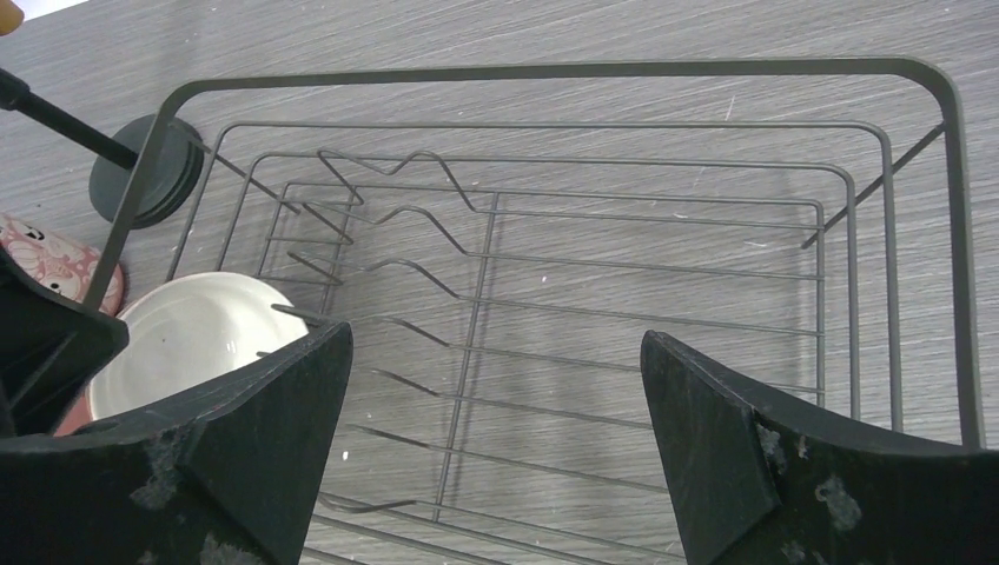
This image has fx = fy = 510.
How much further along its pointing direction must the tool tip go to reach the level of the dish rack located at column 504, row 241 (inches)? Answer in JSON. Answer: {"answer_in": 6.4}
